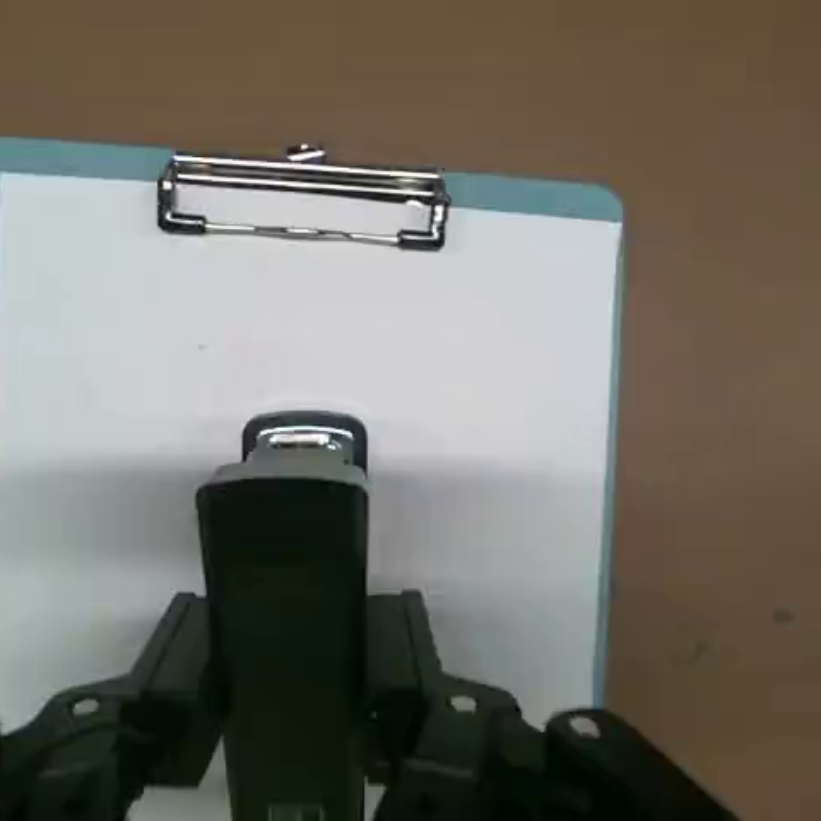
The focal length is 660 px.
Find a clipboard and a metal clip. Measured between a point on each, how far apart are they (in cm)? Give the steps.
Clipboard: pixel (147, 312), depth ≈ 21.9 cm
Metal clip: pixel (303, 171), depth ≈ 22.0 cm
Offset in the image plane ≈ 7.0 cm
Depth offset = 22.0 - 21.9 = 0.1 cm
Distance = sqrt(offset in the image plane^2 + depth offset^2) = sqrt(7.0^2 + 0.1^2) = 7.0 cm
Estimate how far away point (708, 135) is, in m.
0.235
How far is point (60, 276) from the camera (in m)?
0.218
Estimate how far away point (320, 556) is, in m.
0.114
